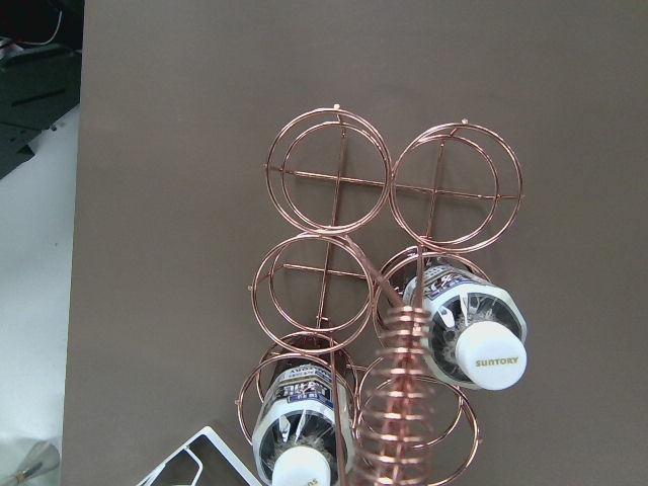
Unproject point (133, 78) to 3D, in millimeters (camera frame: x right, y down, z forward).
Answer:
(-180, -157, 443)

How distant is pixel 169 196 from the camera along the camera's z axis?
0.450 m

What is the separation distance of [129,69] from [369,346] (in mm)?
346

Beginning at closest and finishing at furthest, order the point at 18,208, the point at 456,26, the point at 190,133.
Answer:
the point at 456,26 < the point at 190,133 < the point at 18,208

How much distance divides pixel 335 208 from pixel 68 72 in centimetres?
29.7

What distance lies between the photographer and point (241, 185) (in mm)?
443

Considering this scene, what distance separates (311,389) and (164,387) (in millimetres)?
237

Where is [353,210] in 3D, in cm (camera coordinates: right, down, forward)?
(2.7, -3.3, 43.5)

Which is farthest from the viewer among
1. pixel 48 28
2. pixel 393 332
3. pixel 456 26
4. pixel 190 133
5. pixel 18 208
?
pixel 18 208

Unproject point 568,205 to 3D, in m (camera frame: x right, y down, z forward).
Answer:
(0.216, -0.036, 0.417)

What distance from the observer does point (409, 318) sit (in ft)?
0.847

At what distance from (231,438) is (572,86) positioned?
455mm

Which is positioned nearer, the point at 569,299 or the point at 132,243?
the point at 569,299

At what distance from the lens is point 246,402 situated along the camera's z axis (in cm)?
46.2

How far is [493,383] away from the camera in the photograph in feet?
0.728

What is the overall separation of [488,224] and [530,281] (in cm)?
6.4

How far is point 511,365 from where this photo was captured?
0.221 meters

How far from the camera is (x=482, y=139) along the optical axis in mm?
419

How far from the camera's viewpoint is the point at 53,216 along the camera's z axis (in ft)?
1.866

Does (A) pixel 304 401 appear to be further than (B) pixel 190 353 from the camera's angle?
No

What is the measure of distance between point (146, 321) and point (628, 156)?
0.469 metres

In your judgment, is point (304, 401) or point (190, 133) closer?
point (304, 401)

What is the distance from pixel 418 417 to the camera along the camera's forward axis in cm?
23.8
